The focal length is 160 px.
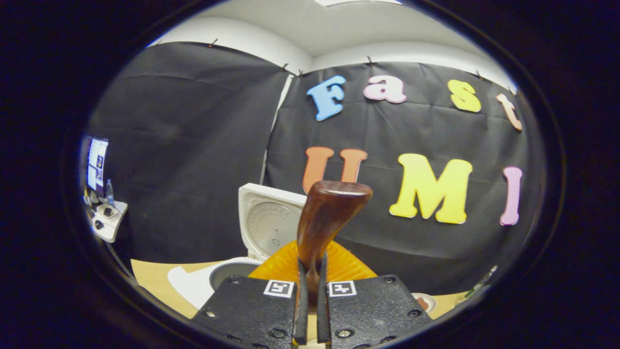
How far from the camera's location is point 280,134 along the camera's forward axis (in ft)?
3.044

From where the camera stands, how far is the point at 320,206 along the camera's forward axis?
0.246 ft

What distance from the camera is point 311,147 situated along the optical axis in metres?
0.823

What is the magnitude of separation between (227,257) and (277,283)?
94.7 centimetres

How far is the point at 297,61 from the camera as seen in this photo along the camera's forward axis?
106.0 centimetres

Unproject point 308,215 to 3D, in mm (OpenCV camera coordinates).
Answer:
(-2, 23, 81)

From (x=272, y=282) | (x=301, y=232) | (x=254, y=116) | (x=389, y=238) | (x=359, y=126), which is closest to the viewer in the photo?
(x=272, y=282)

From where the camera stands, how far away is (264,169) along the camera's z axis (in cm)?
93.1

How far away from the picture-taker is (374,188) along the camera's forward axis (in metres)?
0.613

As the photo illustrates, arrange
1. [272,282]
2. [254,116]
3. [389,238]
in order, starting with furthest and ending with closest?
1. [254,116]
2. [389,238]
3. [272,282]

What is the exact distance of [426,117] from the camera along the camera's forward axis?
20.69 inches

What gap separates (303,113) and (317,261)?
95.8cm

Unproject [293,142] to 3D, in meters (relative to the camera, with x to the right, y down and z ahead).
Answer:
(-0.104, -0.229, 0.879)

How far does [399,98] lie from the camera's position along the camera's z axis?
0.601m

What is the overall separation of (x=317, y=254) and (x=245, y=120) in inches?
37.06

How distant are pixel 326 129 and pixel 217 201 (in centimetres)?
74.5

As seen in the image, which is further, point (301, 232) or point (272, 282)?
point (301, 232)

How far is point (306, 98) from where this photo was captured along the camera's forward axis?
90.6cm

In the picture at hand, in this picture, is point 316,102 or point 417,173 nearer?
point 417,173

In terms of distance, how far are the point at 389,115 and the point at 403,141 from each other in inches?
6.68

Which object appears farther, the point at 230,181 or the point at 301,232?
the point at 230,181

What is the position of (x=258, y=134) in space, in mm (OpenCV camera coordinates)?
(-325, -302, 880)

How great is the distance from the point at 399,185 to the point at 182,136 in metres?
1.080
